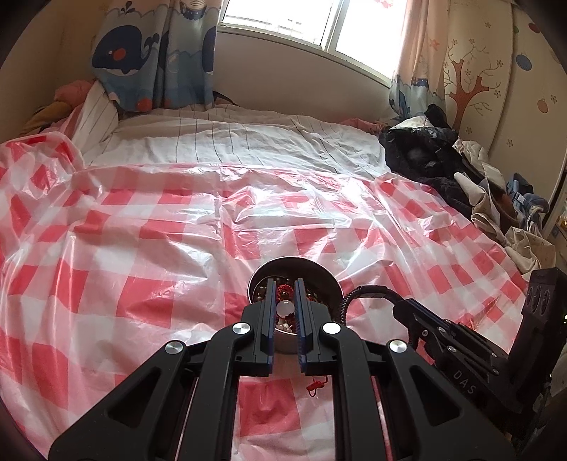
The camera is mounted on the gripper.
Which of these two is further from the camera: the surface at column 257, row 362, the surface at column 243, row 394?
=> The surface at column 243, row 394
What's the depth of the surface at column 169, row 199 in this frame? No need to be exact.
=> 34 cm
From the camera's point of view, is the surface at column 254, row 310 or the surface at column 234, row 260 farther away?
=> The surface at column 234, row 260
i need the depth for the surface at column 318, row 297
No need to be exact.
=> 24 cm
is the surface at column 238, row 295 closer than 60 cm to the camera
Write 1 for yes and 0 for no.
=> 1
